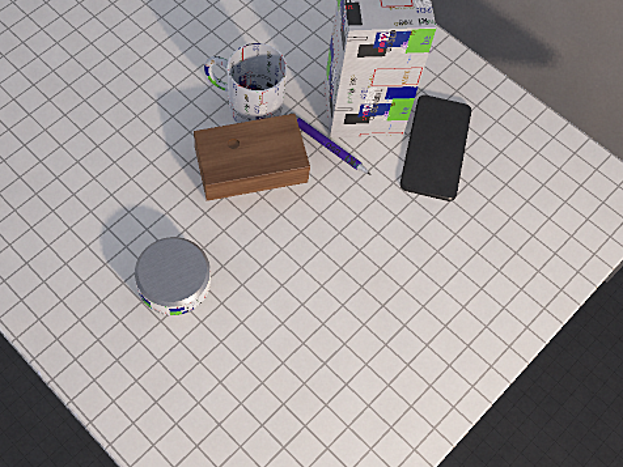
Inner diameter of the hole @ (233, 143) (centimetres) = 1.5
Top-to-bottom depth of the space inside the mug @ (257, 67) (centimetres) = 8.1
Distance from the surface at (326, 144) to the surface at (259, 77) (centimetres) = 12.5
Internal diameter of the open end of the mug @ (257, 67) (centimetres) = 6.8
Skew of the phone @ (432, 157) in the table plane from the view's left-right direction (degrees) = 77
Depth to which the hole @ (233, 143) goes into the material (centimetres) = 0.3
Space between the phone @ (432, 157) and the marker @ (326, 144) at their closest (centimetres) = 3.6
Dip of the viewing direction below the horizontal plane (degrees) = 64
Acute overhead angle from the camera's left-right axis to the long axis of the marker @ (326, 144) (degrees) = 39
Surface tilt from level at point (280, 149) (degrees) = 0
